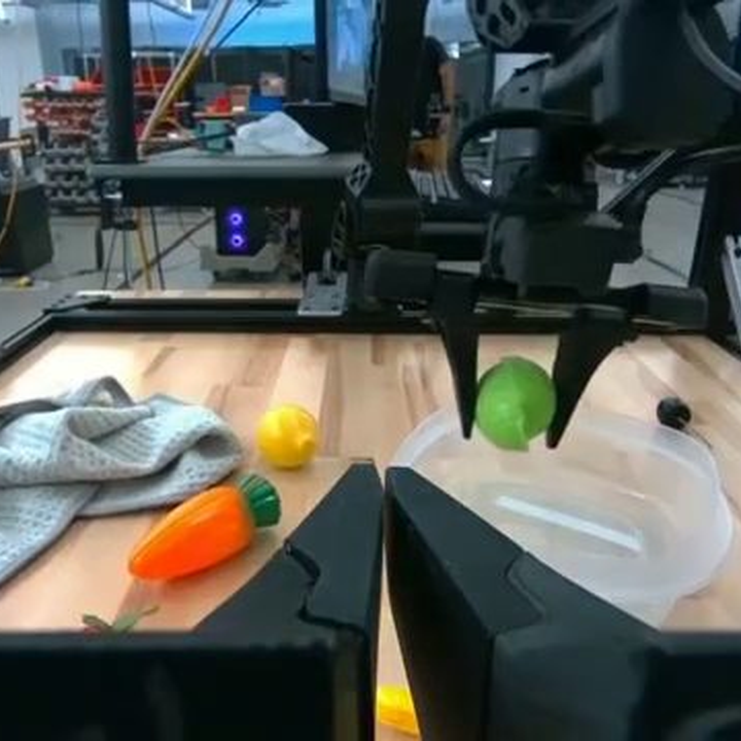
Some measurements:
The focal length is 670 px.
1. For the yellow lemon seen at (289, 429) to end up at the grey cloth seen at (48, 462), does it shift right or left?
left
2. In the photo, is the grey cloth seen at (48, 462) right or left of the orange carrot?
left
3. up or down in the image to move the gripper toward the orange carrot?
down
